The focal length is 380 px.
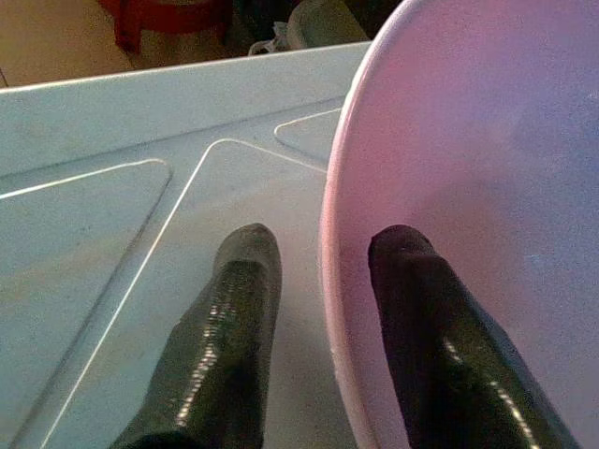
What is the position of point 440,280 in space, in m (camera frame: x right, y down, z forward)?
(0.026, 0.011, 0.069)

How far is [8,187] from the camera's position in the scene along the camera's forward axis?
9.7 centimetres

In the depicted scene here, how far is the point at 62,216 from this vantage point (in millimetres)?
100

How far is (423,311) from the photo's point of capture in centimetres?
6.7

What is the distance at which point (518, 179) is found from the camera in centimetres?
13.3

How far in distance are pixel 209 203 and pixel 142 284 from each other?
0.107ft

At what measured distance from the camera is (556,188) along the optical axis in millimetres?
132

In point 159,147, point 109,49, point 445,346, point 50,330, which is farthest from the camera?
point 109,49

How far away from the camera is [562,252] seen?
0.133 meters

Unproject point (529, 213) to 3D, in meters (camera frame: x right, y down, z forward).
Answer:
(0.082, -0.002, 0.135)

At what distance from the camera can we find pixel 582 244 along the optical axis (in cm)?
13.1

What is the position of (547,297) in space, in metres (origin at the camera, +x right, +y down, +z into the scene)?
(0.086, 0.027, 0.132)

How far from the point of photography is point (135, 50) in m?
0.857

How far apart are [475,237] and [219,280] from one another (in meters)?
0.101

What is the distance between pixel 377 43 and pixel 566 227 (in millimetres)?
102

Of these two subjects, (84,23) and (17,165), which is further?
(84,23)

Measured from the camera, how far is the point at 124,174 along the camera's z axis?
4.50 inches

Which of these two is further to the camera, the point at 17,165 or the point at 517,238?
the point at 517,238

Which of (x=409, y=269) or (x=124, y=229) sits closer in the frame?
(x=409, y=269)

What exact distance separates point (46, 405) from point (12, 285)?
1.12 inches

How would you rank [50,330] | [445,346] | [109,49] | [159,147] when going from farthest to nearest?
[109,49] > [159,147] > [50,330] > [445,346]

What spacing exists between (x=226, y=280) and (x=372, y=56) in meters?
0.055
